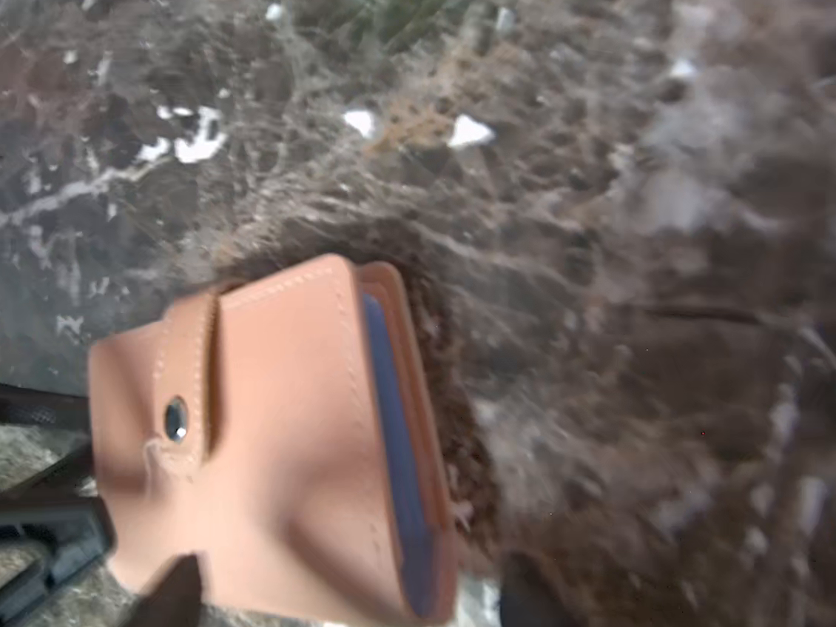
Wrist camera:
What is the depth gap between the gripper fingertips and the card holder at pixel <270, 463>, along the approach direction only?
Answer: ~0.018 meters
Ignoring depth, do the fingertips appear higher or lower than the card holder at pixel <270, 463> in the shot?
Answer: lower
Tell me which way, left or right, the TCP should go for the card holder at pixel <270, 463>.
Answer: left
